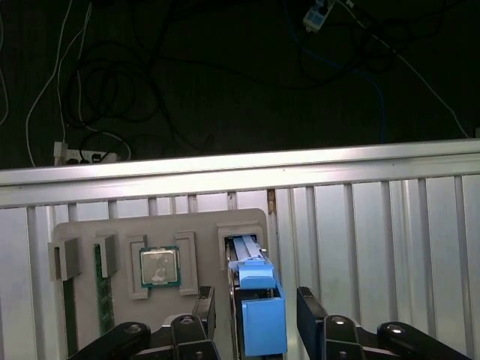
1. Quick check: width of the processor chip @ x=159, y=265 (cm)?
~3.6 centimetres
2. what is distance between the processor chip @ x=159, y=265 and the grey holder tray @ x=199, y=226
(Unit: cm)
~5.2 centimetres
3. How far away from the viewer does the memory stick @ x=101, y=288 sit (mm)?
~264 millimetres
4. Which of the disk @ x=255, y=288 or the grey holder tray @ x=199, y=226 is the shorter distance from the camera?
the disk
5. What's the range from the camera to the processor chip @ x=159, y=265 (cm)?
~27.4 centimetres
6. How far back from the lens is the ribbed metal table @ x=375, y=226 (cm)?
~30.5 centimetres
